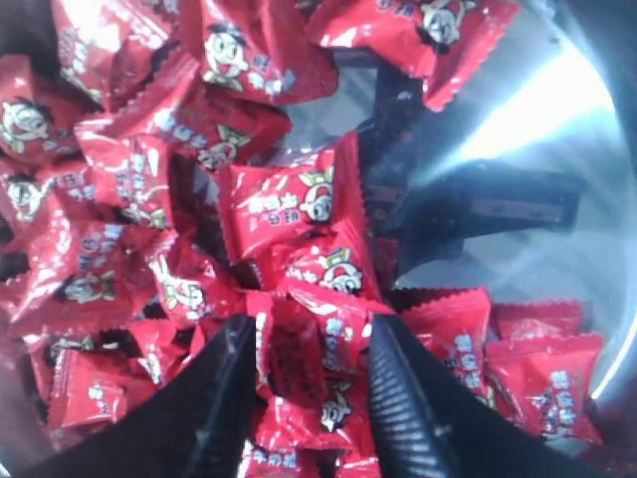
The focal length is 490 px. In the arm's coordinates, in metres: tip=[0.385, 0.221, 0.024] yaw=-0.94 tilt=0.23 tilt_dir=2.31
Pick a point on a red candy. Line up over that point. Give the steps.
Red candy: at (542, 373)
Spot straight below the gripper: (327, 312)
Gap right in the image ≈ 0.060 m
Gap up in the image ≈ -0.016 m
Image right, in the arm's axes = (cos(yaw), sin(yaw)) = (cos(-0.94), sin(-0.94)) = (0.590, -0.808)
Image up, in the arm's axes = (-sin(yaw), cos(yaw)) = (0.808, 0.590)
Move = gap right × image right + gap up × image up = 0.060 × (0.590, -0.808) + (-0.016) × (0.808, 0.590) = (0.022, -0.058) m
New position = tip + move = (0.385, 0.221) + (0.022, -0.058) = (0.407, 0.163) m
Length of the move = √(0.022² + (-0.058)²) = 0.062 m
Lined up already (within 0.02 m)? 0.062 ≥ 0.02, so no
